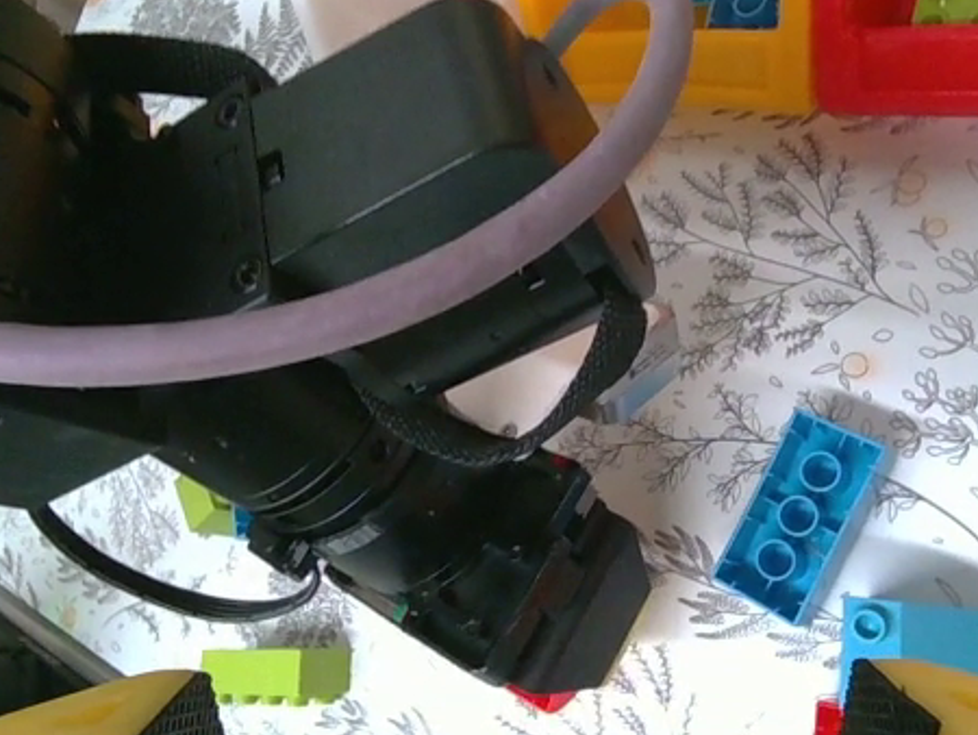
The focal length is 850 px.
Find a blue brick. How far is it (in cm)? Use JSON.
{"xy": [807, 509], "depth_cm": 27.6}
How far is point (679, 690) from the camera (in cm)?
30.1
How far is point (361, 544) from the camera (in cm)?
21.7
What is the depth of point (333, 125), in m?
0.15
